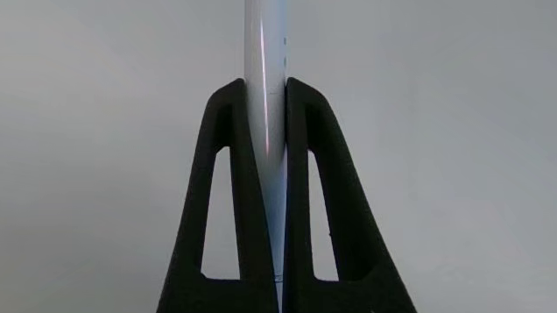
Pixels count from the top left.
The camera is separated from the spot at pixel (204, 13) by 191mm.
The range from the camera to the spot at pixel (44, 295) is 163mm.
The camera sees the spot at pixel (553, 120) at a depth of 198mm.
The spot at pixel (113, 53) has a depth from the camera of 183mm.
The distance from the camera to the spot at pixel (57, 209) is 169mm.
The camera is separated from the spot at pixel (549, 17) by 206mm.
